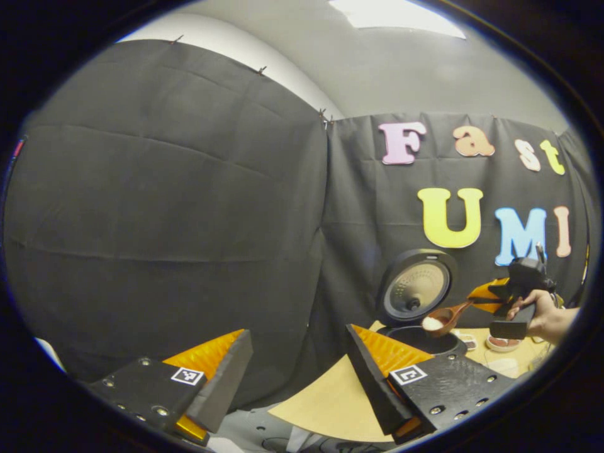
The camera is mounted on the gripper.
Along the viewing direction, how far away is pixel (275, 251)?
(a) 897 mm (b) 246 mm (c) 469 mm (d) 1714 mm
a
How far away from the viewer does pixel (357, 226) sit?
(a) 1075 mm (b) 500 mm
a
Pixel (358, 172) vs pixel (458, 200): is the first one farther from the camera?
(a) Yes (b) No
a
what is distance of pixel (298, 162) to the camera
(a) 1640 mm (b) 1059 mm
b
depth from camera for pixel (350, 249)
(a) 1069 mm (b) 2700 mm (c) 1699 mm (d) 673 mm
a
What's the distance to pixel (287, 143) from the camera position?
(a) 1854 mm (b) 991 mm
b
